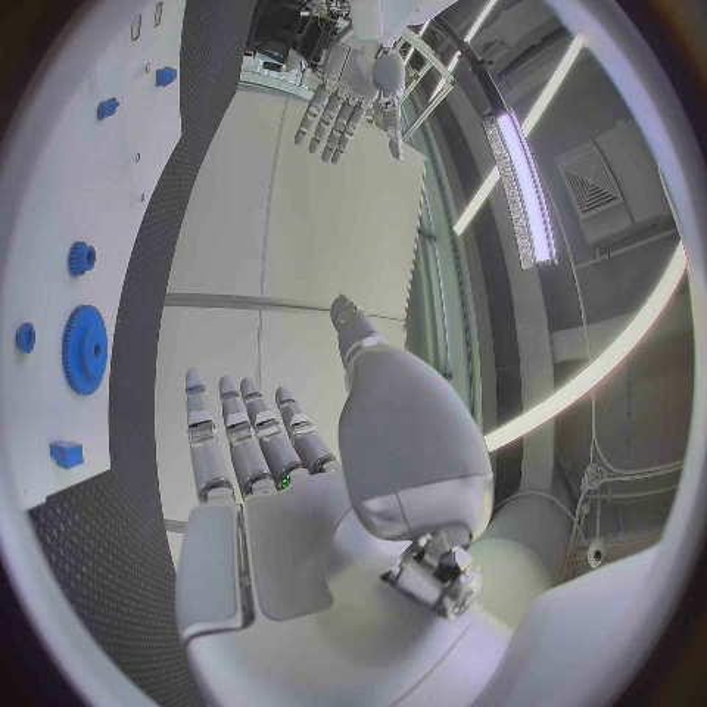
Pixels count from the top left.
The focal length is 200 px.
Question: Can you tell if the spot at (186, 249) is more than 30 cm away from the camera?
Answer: Yes

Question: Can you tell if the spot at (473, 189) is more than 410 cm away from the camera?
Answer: No

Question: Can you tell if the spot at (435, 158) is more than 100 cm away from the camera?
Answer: Yes

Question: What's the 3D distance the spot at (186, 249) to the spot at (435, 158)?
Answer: About 275.3 cm, straight-line.

